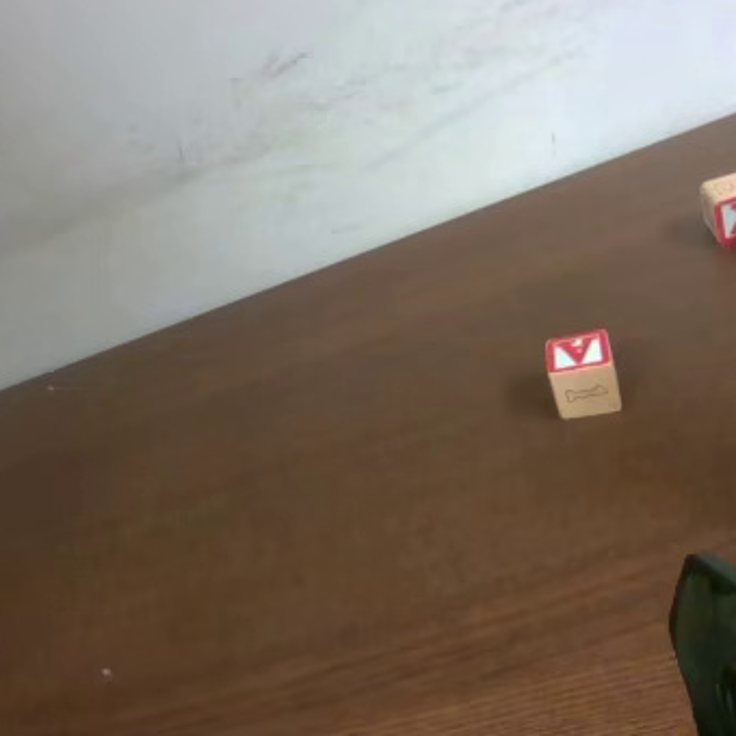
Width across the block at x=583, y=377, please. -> The block at x=583, y=377 measures 30mm across.
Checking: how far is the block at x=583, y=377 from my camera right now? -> The distance from the camera to the block at x=583, y=377 is 337mm.
